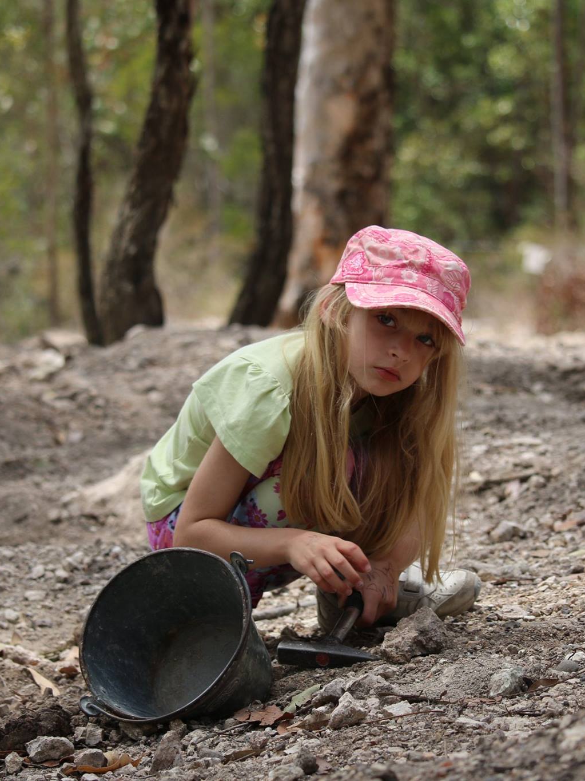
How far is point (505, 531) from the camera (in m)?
3.803
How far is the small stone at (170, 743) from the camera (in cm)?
218.4
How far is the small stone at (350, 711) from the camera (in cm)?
214.6
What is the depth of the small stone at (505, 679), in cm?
219.5
